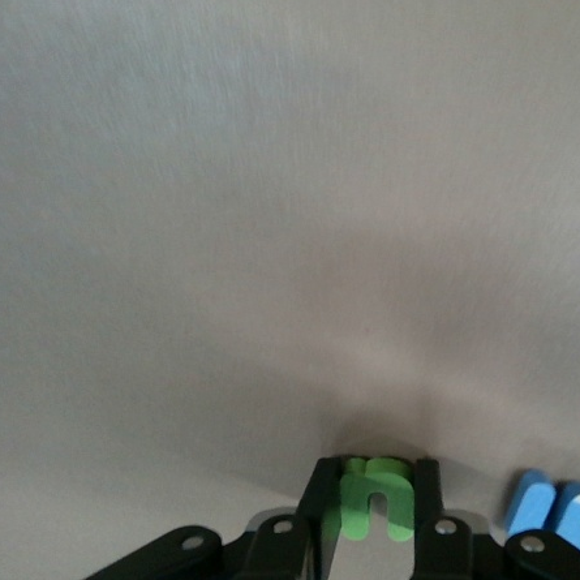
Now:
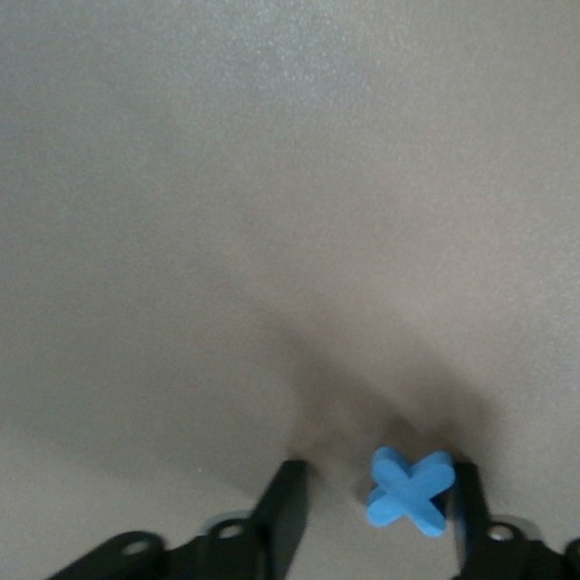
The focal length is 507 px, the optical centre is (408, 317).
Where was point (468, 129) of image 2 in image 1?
[216, 449]
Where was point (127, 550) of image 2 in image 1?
on the gripper
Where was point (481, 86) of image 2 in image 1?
[211, 417]
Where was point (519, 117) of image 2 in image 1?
[250, 429]
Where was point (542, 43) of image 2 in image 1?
[241, 372]
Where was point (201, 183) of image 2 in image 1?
[43, 546]
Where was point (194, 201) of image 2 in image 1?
[44, 559]
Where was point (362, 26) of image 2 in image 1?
[104, 406]
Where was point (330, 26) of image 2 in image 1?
[81, 414]
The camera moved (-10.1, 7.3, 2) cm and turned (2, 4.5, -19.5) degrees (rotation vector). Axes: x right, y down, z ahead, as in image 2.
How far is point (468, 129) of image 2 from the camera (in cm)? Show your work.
In image 1: (216, 449)
Lens distortion: small
With the camera's turn undone = (216, 449) rotated by (-2, -4.5, 19.5) degrees = (130, 391)
Shift in x = 130 - 468 = -338 px
Pixels from centre = 130 - 408 = -278 px
Depth = (focal length * move right - pixels from centre * move ahead) / shift = (507 * (-10.1) - (-278) * 2) / (-338) = (-5120.7 - (-556)) / (-338) = -4564.7 / (-338) = 13.5 cm
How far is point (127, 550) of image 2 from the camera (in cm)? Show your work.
In image 1: it moves with the camera, so can't triangulate
Depth ≈ 10.6 cm
